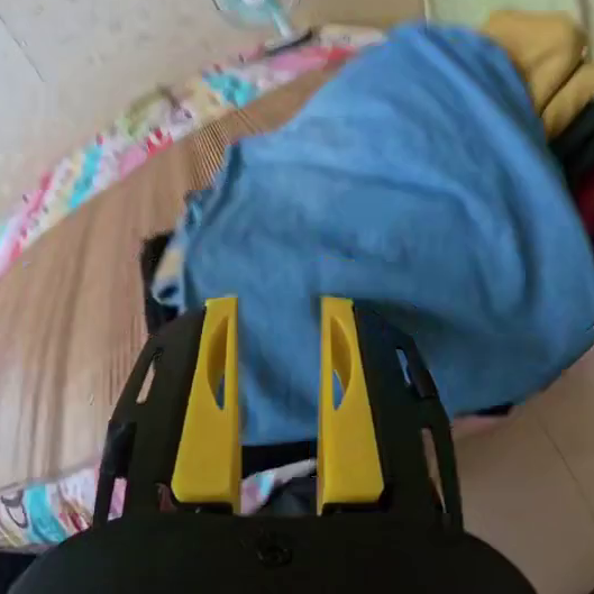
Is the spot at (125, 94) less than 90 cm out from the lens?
Nope
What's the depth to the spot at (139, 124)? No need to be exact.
Around 115 cm
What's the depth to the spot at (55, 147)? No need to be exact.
Around 134 cm
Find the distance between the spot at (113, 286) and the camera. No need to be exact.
Around 57 cm
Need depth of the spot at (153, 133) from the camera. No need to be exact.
Around 107 cm
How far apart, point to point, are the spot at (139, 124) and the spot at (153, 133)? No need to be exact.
Around 18 cm
